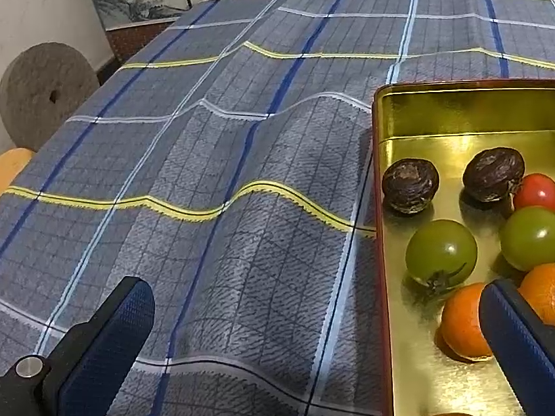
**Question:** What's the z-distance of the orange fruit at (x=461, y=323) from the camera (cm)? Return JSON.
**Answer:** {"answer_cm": 16}

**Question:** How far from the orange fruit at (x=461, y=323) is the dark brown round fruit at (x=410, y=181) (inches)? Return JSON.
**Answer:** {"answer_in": 4}

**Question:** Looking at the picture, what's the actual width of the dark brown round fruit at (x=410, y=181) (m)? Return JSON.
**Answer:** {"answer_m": 0.03}

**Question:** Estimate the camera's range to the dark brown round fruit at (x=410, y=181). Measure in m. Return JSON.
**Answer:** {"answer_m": 0.23}

